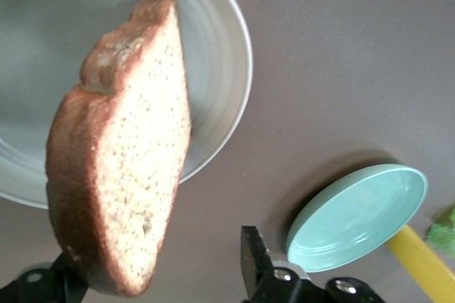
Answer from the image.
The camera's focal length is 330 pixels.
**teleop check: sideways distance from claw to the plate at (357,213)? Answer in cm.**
right: 23.8

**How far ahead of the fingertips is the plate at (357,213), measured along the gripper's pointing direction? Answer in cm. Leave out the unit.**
26.8

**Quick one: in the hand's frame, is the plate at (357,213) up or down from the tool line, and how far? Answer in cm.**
down: 9.4

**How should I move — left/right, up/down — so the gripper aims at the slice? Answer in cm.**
left: 1.3, up: 6.0

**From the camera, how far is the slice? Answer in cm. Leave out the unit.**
10.5

